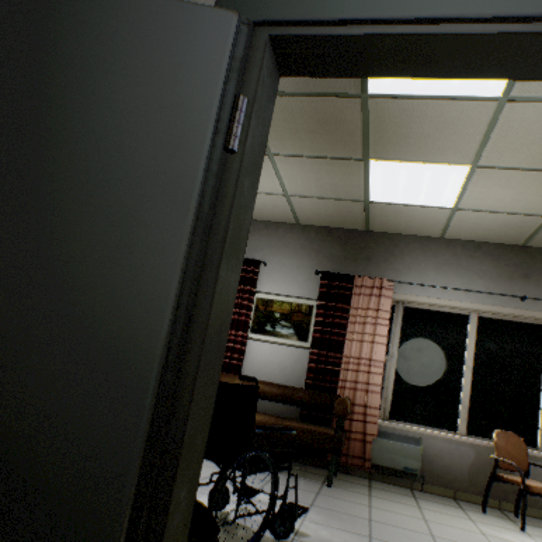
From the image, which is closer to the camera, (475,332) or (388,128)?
(388,128)

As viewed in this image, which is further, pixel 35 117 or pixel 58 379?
pixel 35 117

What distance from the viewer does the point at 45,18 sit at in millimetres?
1370

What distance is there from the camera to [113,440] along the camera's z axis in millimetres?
1111

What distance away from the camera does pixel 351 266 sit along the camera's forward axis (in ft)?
20.9

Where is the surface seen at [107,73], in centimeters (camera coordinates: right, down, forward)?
(-48, -57, 134)

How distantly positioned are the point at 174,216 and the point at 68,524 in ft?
2.71

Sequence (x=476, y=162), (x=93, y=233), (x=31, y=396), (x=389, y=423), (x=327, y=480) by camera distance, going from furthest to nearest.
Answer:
1. (x=389, y=423)
2. (x=327, y=480)
3. (x=476, y=162)
4. (x=93, y=233)
5. (x=31, y=396)

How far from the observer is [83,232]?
1.23 meters

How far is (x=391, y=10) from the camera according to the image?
4.60ft

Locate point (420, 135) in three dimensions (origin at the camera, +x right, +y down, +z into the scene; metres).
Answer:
(1.30, -1.17, 4.01)

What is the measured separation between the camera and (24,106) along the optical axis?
4.27 feet

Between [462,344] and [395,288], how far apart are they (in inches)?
45.0

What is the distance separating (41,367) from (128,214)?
0.46 m

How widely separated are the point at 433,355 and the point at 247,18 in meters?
5.37

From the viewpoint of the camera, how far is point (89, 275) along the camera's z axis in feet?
3.95

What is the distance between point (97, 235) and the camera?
1.23m

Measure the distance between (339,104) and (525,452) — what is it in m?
4.32

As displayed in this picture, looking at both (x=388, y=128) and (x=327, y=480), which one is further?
(x=327, y=480)

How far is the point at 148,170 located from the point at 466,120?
3217 millimetres

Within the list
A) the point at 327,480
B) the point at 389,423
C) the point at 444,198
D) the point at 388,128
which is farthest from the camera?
the point at 389,423

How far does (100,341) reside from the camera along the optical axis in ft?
3.82

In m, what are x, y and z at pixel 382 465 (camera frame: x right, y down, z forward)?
(1.39, 2.43, 5.46)
